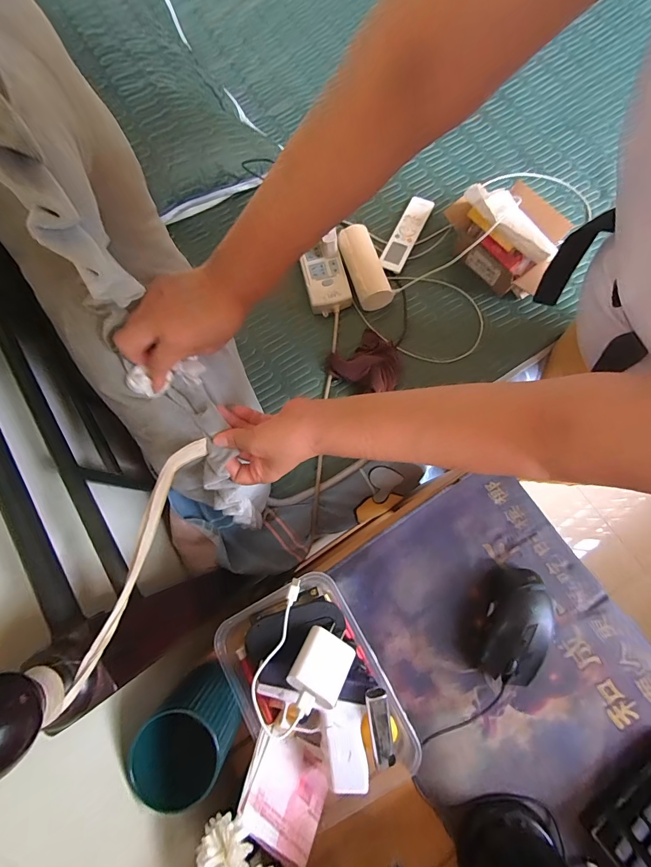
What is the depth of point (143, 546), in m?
0.30
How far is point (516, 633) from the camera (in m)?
0.38
